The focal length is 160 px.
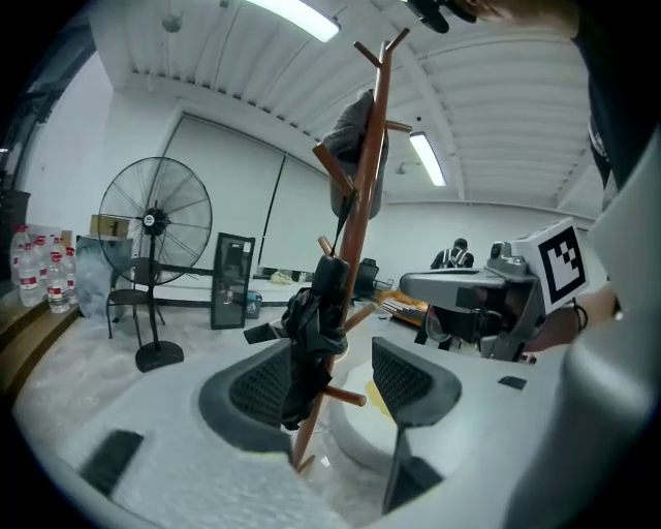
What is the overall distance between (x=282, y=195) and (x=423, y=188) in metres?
2.920

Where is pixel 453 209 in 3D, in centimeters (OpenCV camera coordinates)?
(259.0, -112.6, 266.3)

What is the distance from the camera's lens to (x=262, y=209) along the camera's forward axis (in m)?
2.275

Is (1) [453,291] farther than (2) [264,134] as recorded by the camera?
No

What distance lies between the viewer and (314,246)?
3071 millimetres

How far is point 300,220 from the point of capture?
274.8 centimetres

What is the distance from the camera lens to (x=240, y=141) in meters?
1.791

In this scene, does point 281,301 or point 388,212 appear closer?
point 281,301

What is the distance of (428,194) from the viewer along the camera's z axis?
9.742 ft

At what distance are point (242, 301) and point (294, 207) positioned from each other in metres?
1.786

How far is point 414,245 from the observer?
319.6 centimetres

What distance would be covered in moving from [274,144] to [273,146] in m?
0.047

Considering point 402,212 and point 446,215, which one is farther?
point 402,212

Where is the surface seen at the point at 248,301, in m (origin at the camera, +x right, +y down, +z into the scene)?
(-1.057, 0.497, 1.856)

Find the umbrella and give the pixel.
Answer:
(311,347)

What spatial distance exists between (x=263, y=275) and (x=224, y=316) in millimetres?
1204

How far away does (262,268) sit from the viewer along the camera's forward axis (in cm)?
261.5

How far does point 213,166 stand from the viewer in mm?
1668

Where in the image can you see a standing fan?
(155, 221)
